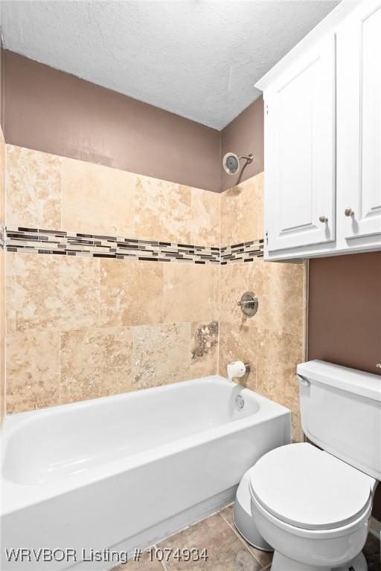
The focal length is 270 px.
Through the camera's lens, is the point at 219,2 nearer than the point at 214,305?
Yes

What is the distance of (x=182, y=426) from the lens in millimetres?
1990

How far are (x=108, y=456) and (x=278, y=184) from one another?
1897 mm

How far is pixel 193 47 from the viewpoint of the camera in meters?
1.53

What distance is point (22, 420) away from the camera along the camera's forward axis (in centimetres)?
150

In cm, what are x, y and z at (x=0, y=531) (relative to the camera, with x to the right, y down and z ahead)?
(-63, 82, 89)

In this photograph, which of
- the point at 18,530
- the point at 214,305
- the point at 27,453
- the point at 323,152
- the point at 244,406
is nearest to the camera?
the point at 18,530

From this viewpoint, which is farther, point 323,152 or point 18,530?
point 323,152

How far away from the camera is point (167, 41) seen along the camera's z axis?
1.49 metres

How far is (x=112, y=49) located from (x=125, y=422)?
2.30m

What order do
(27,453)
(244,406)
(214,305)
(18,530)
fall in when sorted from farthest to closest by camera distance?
(214,305) > (244,406) > (27,453) > (18,530)

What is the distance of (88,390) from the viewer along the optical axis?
5.76 feet

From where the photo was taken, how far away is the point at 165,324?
6.66ft

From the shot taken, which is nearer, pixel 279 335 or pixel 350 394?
pixel 350 394

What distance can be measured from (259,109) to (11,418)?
254 cm

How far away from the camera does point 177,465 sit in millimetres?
1232

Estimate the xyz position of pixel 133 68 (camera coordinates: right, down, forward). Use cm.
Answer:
(-36, -137, 168)

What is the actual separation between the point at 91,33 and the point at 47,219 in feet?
3.41

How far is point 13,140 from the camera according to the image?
5.14 ft

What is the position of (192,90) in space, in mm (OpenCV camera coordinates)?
(13, -1355, 1859)

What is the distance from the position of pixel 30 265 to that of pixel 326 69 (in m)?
1.78

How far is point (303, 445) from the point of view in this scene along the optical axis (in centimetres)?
129

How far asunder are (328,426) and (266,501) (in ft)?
1.61
